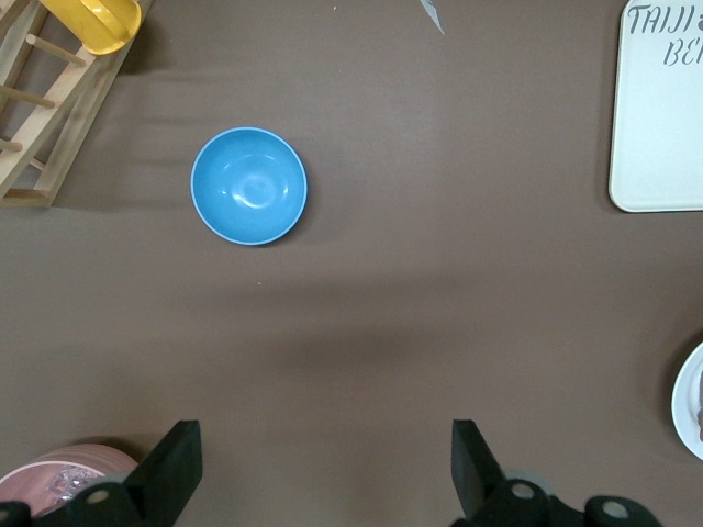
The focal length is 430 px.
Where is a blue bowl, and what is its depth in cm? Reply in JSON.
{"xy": [247, 178], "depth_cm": 53.4}
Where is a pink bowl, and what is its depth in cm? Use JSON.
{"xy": [25, 483], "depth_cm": 58.1}
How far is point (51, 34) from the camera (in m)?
0.52
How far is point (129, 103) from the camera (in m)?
0.53
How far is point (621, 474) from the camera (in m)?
0.62
